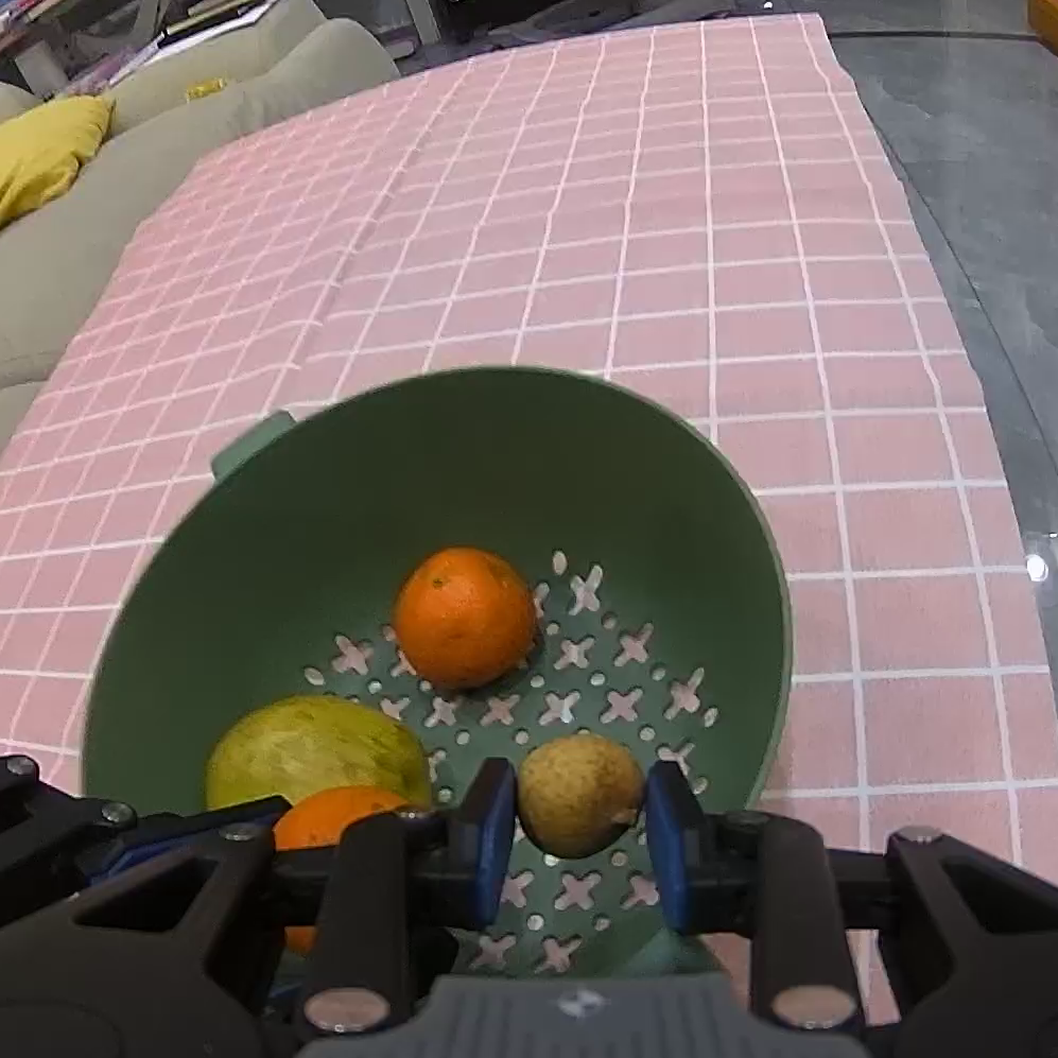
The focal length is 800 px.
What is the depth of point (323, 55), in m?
1.04
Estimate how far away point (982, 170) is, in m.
1.08
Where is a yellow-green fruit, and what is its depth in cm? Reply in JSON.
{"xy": [313, 752], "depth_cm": 20.0}
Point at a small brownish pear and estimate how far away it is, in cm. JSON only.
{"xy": [578, 795], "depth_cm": 13.4}
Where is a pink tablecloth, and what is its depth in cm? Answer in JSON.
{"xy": [594, 227], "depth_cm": 41.9}
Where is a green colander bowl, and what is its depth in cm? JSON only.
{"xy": [488, 429], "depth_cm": 24.7}
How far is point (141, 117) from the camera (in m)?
1.02
